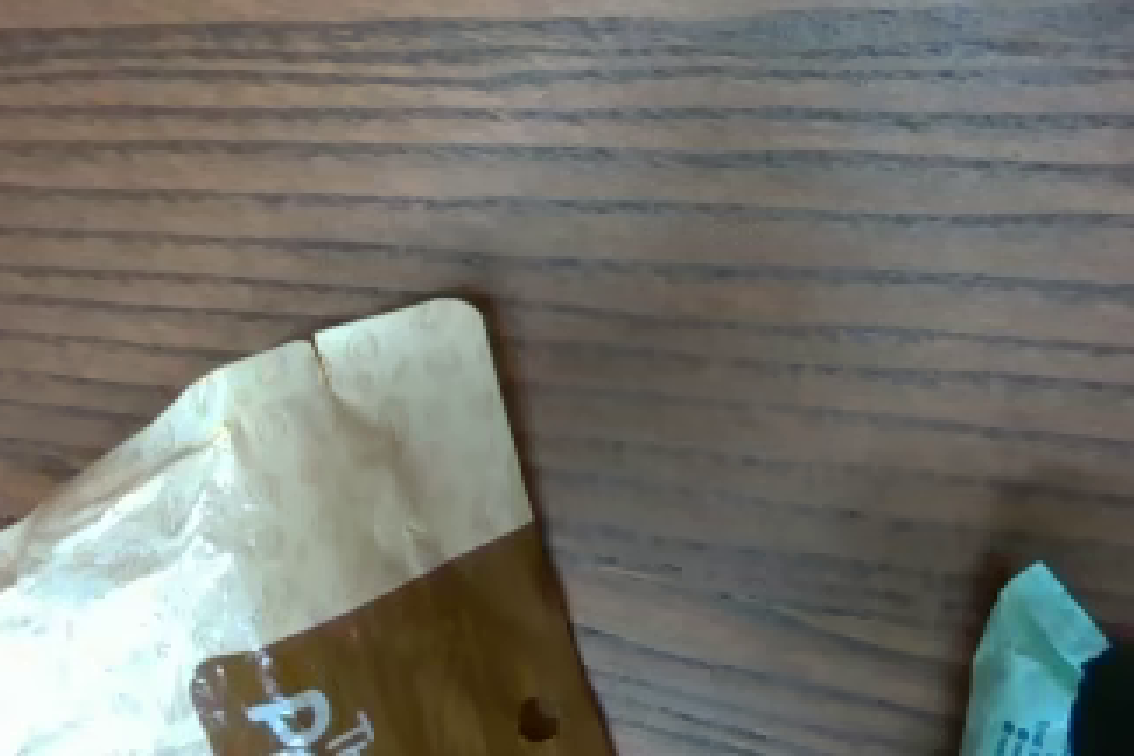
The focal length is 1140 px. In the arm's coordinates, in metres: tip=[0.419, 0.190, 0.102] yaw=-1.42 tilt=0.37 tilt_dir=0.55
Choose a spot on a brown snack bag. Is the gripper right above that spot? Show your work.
Brown snack bag: at (267, 726)
Going straight down, the gripper lands at: (623, 426)
Gap right in the image ≈ -0.053 m
Gap up in the image ≈ -0.044 m
Image right, in the arm's axes = (cos(yaw), sin(yaw)) = (cos(-1.42), sin(-1.42)) = (0.150, -0.989)
Image up, in the arm's axes = (-sin(yaw), cos(yaw)) = (0.989, 0.150)
Move = gap right × image right + gap up × image up = -0.053 × (0.150, -0.989) + (-0.044) × (0.989, 0.150) = (-0.051, 0.046) m
Goal = tip + move = (0.419, 0.190) + (-0.051, 0.046) = (0.368, 0.236) m
Distance to move = √((-0.051)² + 0.046²) = 0.069 m
Lined up (within 0.02 m)? 0.069 ≥ 0.02, so no
